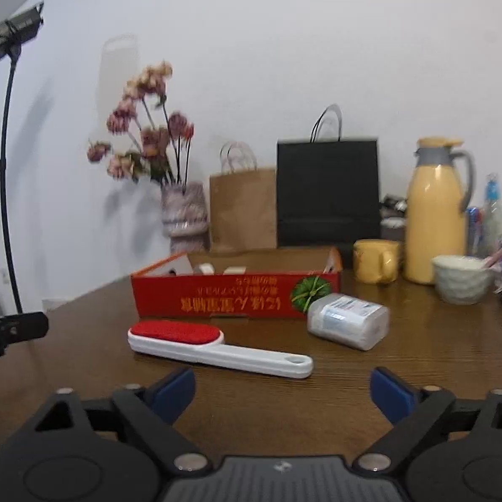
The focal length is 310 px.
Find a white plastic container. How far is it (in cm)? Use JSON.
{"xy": [347, 320], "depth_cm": 35.1}
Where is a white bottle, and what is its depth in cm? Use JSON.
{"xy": [494, 214], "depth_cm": 69.6}
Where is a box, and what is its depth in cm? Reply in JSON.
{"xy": [279, 284], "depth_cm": 43.8}
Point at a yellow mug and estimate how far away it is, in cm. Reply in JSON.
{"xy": [375, 257], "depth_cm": 61.2}
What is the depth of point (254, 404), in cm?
26.7
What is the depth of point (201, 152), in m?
0.854
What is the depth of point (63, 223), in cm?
103.3
